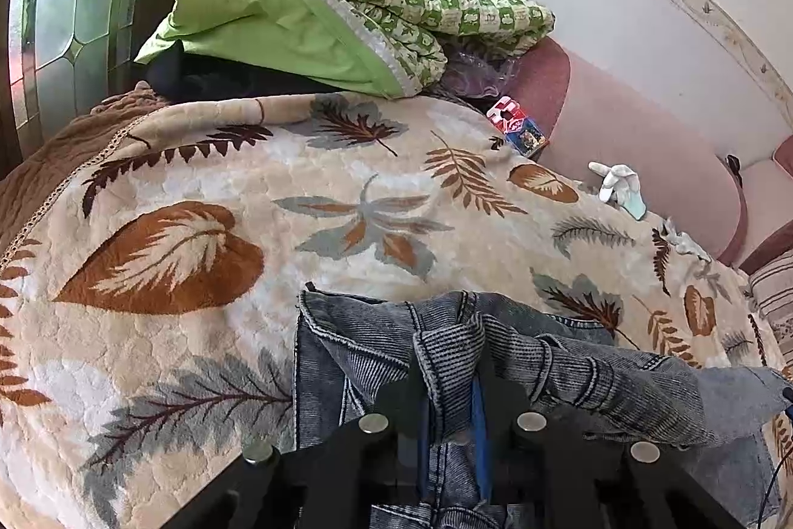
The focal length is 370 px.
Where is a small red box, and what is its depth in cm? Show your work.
Pixel: (517, 127)
Edges: (495, 102), (539, 152)
Span in the image = sqrt((539 - 495)^2 + (152 - 102)^2) = 67 px
True span: about 12.4 cm
Distance = focal length * true span / span in the image = 370 * 12.4 / 67 = 68.5 cm
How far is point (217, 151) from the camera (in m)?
0.316
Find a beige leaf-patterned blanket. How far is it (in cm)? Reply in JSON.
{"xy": [217, 227], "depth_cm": 25.2}
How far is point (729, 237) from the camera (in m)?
0.803
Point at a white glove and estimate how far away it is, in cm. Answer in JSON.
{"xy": [620, 185], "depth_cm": 69.9}
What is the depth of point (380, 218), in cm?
36.2
